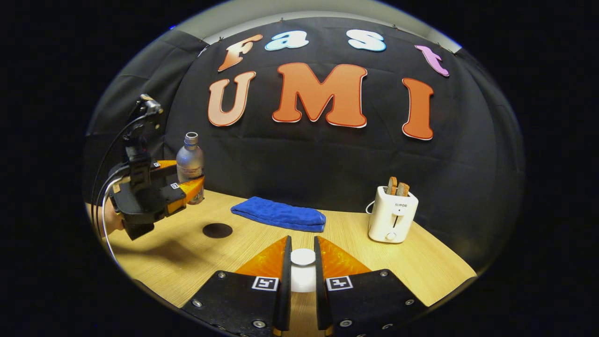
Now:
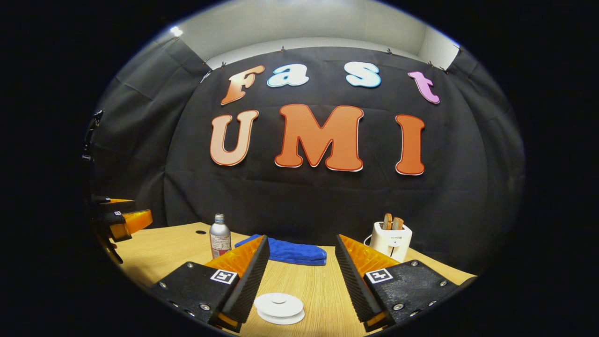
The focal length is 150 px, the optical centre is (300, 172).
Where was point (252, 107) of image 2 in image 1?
[250, 69]
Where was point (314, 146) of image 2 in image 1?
[313, 101]
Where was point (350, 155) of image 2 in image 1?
[353, 110]
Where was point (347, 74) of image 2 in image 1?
[349, 38]
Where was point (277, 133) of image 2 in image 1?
[275, 90]
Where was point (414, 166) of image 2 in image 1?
[422, 130]
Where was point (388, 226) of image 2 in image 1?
[393, 191]
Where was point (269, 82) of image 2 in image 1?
[267, 47]
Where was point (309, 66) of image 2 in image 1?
[309, 32]
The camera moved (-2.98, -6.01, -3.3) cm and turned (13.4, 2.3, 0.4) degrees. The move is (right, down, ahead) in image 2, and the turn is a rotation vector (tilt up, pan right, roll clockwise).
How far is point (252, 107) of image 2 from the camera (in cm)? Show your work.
Match in image 1: (250, 69)
Lens distortion: too large to triangulate
Estimated depth: about 72.9 cm
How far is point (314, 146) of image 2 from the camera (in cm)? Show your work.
Match in image 1: (313, 101)
Lens distortion: too large to triangulate
Estimated depth: about 64.5 cm
